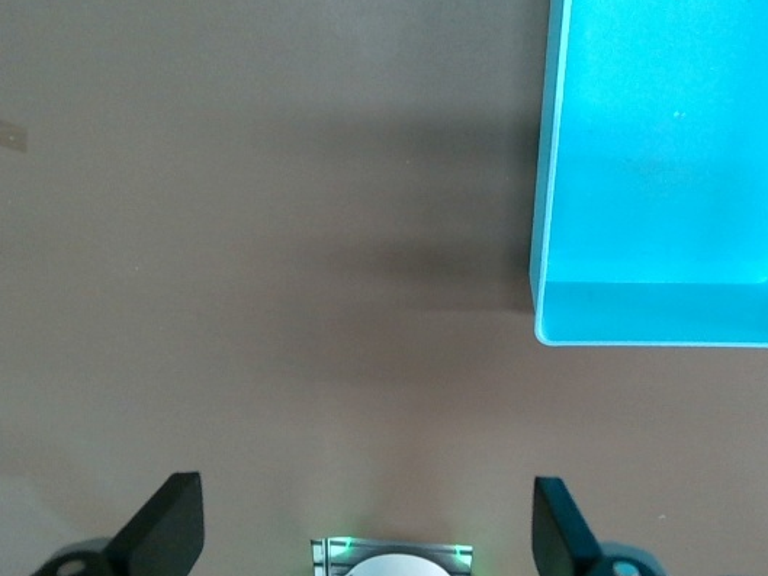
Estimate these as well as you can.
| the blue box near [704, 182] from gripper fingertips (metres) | 0.432 |
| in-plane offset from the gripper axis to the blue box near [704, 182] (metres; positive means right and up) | [0.264, 0.112] |
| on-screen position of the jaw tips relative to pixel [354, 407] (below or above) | below |
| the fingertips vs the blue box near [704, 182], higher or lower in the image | lower |
